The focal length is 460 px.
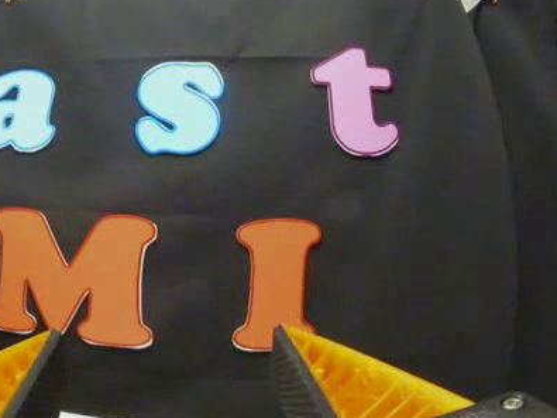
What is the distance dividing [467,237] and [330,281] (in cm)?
30.5

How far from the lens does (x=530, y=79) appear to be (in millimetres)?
897

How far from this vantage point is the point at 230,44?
93.3 centimetres

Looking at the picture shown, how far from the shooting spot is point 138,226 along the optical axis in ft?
2.718

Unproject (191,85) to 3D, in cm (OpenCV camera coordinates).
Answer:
(-18.0, -29.4, 89.5)

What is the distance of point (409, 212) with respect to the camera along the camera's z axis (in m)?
0.889

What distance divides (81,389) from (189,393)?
0.216m

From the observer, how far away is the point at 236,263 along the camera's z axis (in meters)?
0.839

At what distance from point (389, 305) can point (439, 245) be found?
16.6cm

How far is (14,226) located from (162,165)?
0.343 metres

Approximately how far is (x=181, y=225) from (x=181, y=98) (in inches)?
11.88

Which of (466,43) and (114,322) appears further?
(466,43)

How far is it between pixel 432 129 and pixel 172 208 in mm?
578

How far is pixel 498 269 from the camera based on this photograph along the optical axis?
871mm

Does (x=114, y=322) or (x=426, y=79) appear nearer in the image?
(x=114, y=322)

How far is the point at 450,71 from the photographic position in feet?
3.154

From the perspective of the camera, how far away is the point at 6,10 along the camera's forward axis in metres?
0.916

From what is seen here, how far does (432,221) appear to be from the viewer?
34.89 inches

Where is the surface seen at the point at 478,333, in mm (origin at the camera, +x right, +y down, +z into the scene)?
(430, 307, 846)

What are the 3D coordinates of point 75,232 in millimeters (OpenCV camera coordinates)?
(-392, 62, 815)
